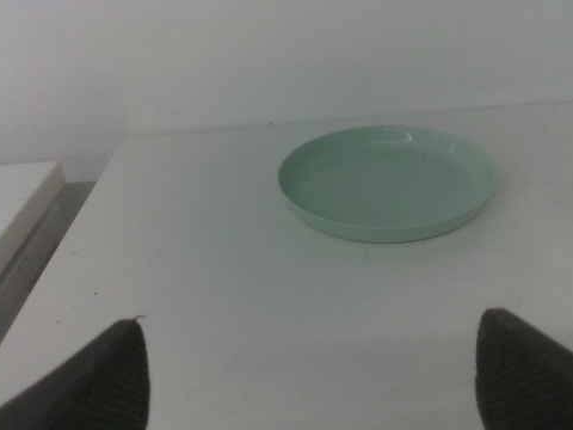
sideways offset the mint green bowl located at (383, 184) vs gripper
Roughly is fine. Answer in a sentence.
The sideways correction needed to align the end effector with the mint green bowl located at (383, 184) is 8 cm to the right.

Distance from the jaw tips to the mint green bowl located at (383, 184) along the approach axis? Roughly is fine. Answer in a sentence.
Depth-wise, along the approach, the mint green bowl located at (383, 184) lies in front of the fingers by 36 cm.

